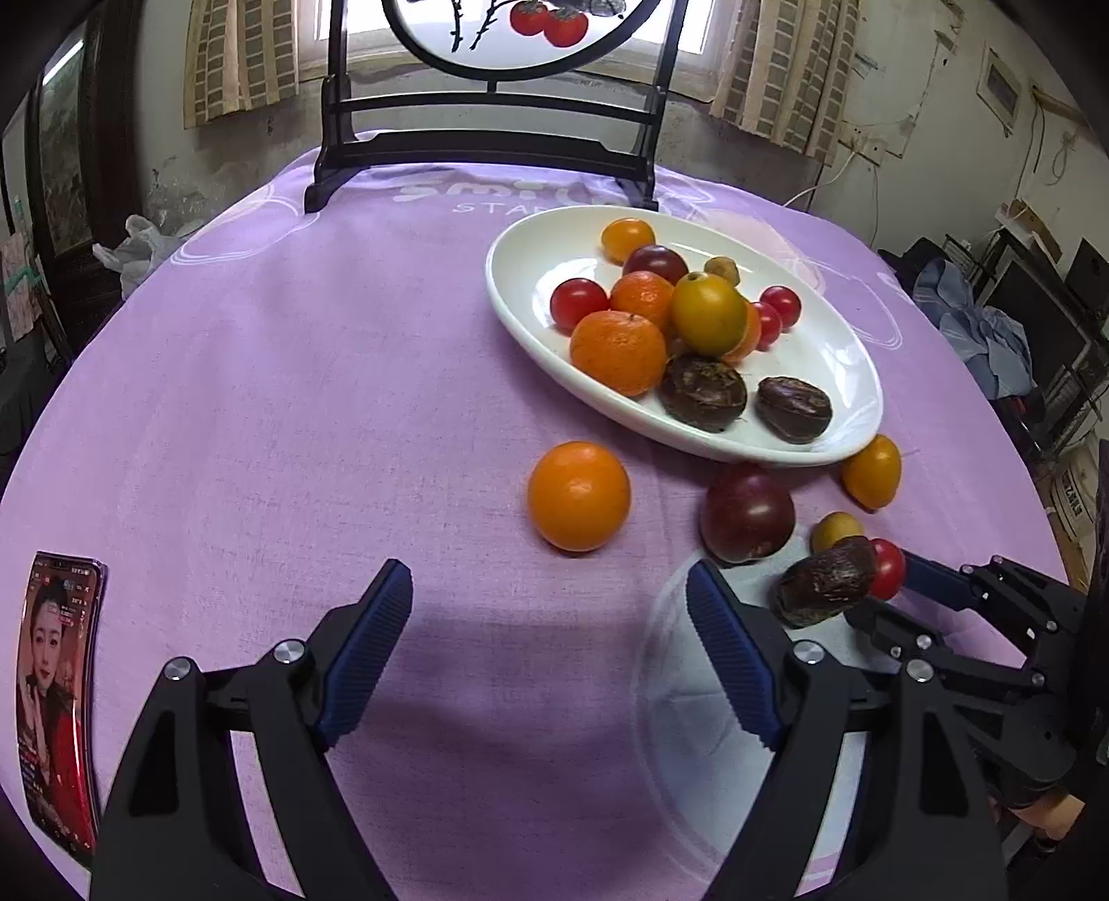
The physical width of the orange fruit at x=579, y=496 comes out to 3.6 centimeters.
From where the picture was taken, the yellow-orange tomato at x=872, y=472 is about 17.4 centimeters away.
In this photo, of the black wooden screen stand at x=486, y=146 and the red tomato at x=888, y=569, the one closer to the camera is the red tomato.
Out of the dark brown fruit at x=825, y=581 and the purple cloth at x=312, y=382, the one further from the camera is the purple cloth.
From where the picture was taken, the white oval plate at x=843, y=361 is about 23.9 centimeters away.
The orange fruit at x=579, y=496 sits 13.8 centimeters from the camera.
